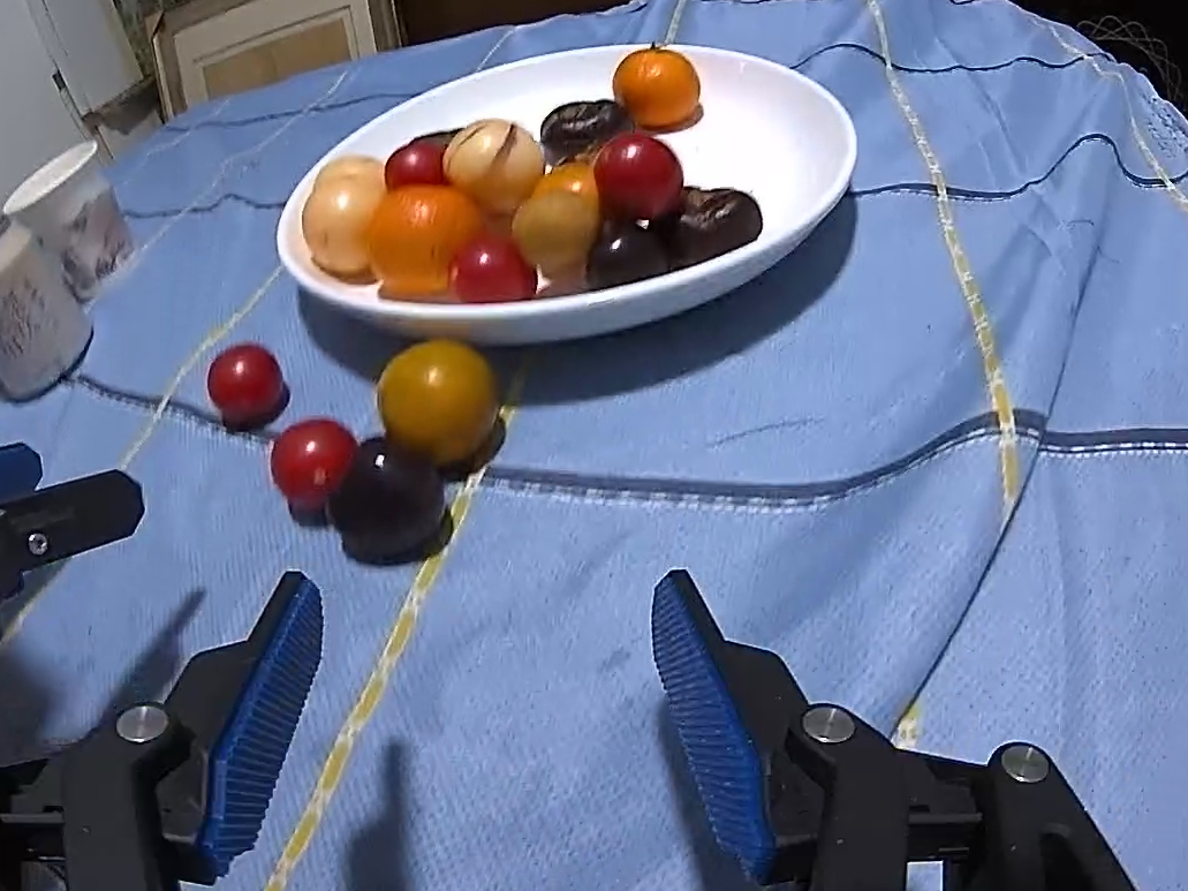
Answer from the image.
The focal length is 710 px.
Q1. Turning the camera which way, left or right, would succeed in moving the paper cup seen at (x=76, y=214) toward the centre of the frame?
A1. left

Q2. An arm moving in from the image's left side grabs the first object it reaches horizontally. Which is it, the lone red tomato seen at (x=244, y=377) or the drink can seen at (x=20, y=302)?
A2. the drink can

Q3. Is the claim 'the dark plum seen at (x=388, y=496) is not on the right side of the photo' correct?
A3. yes

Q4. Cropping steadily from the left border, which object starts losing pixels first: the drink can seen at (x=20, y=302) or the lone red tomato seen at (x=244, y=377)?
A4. the drink can

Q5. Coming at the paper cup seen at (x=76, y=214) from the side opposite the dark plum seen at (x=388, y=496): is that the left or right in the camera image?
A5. left

